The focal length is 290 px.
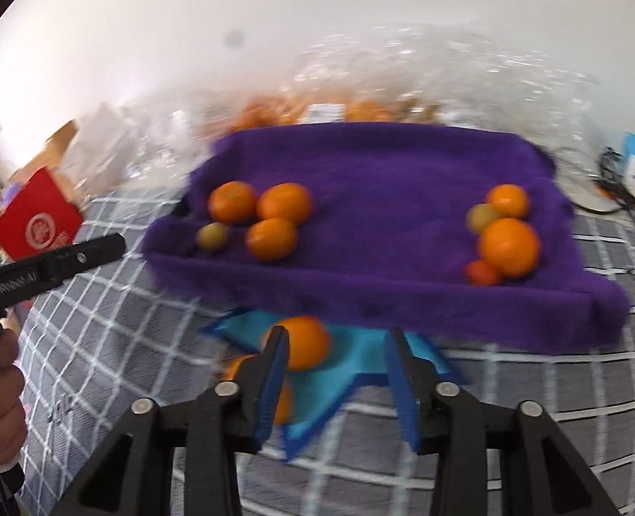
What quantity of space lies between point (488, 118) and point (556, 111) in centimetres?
11.3

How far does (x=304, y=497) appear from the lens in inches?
4.26

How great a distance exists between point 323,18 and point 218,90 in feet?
0.787

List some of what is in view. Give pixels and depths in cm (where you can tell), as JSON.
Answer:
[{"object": "red box", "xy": [35, 223]}, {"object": "grey checked tablecloth", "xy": [565, 387], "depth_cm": 11.2}, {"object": "orange", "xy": [305, 341], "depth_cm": 14.9}, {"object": "green fruit", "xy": [211, 236], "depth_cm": 22.3}, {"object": "purple cloth", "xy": [377, 187], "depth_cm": 25.4}, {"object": "blue star-shaped dish", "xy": [358, 355], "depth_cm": 16.1}]

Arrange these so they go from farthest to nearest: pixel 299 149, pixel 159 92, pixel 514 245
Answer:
pixel 159 92 → pixel 299 149 → pixel 514 245

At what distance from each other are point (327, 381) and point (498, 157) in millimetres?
262

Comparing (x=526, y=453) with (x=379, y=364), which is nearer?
(x=526, y=453)

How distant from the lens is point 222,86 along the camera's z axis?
45.0 cm

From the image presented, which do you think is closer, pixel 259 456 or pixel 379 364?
pixel 259 456

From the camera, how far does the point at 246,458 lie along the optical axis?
4.96 inches

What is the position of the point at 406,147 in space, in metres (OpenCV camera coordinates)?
(0.092, -0.115, 0.275)

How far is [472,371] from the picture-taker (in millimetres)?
139

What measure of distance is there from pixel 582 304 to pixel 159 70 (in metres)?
0.728

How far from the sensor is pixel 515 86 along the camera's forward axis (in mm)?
247

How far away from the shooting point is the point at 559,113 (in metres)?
0.236

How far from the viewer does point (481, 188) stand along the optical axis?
23.0 centimetres

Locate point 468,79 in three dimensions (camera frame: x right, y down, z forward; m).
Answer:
(0.184, -0.225, 0.274)

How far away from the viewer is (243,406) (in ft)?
0.235
